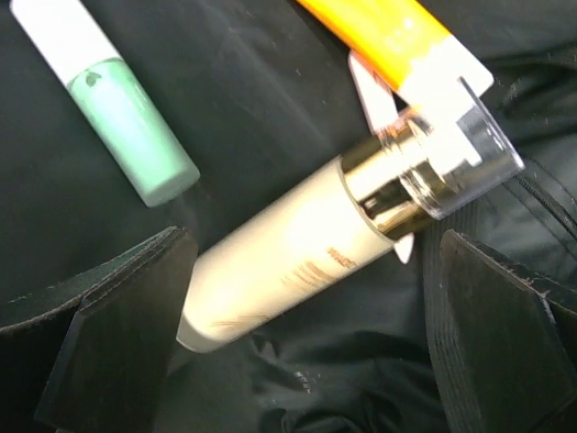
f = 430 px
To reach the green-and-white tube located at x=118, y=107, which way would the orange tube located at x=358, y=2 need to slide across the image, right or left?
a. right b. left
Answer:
b
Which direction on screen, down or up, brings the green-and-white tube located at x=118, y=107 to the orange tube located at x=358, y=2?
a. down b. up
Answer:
b
